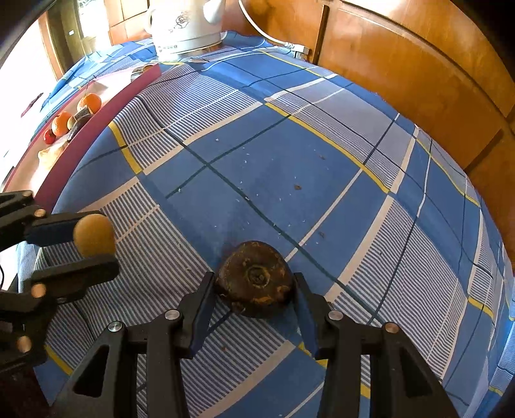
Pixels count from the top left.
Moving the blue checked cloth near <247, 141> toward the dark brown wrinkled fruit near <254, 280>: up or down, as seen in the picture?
Down
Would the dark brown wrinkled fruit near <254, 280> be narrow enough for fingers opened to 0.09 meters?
Yes
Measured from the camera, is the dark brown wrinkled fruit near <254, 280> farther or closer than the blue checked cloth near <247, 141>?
Closer
